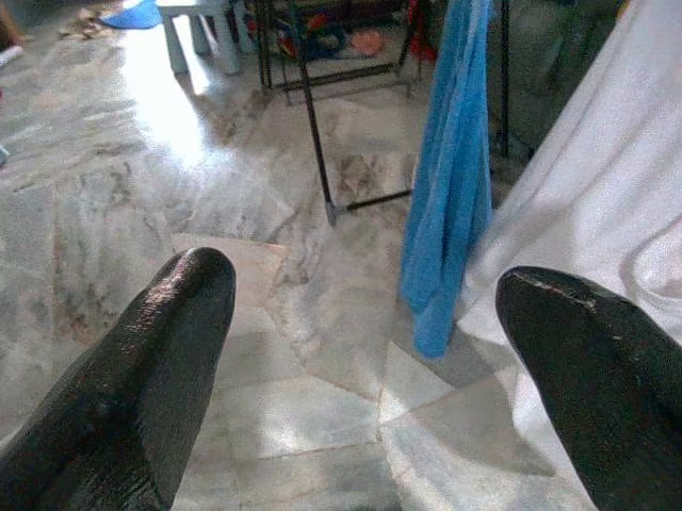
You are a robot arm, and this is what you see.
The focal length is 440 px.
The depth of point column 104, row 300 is 41.4 inches.
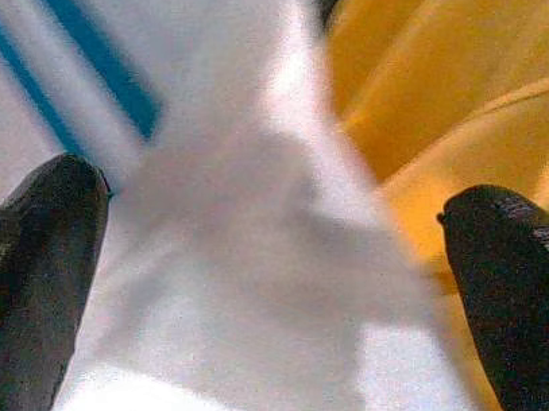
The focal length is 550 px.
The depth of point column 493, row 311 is 3.7 inches.
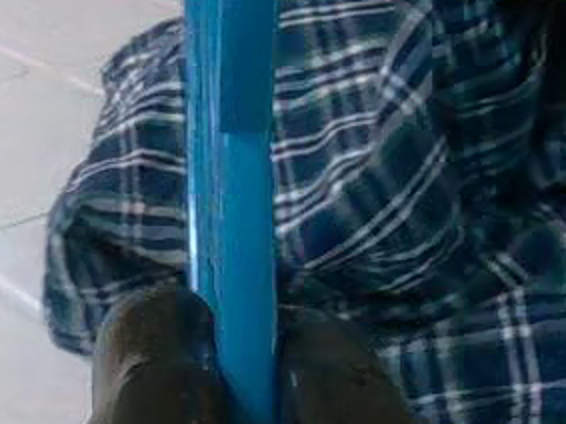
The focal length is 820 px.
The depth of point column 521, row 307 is 7.1 inches.
